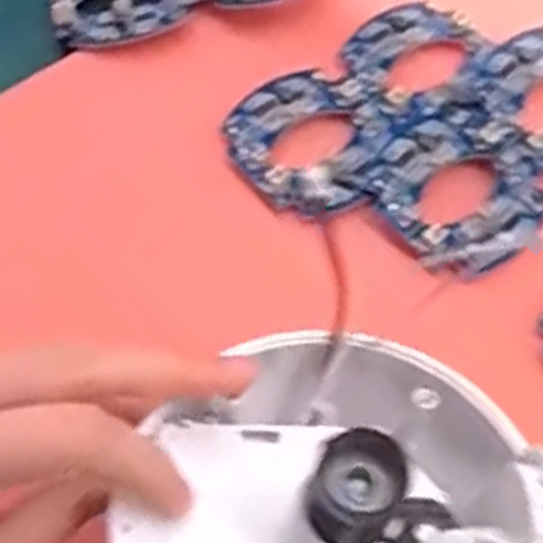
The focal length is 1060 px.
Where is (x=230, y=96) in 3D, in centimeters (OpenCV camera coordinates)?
(-1.7, -7.2, 44.3)

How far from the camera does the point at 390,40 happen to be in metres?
0.47

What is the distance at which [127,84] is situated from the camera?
437 millimetres

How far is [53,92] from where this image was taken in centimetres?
42.9

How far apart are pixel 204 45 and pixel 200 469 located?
0.22 m

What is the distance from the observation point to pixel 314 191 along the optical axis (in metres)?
0.42

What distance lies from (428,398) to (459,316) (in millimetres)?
103

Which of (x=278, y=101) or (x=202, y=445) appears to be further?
(x=278, y=101)

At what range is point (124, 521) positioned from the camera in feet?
0.91

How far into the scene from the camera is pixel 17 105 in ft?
1.39

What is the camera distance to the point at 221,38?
17.94 inches

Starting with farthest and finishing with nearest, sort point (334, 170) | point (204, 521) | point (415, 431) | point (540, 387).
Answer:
point (334, 170), point (540, 387), point (415, 431), point (204, 521)

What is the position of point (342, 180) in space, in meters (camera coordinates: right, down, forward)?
(0.028, -0.036, 0.426)

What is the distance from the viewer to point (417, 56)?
0.46 m

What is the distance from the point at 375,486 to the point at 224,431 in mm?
61

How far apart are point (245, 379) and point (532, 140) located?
0.653 ft

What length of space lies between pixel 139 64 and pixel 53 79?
0.04 metres

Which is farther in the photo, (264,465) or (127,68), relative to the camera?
(127,68)

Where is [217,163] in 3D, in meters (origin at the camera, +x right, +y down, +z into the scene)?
(-0.022, -0.043, 0.426)

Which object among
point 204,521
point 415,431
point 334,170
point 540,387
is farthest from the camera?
point 334,170

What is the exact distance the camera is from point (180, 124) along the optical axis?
1.410 ft

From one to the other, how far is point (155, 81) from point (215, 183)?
0.05m

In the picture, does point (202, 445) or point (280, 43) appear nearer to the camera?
point (202, 445)
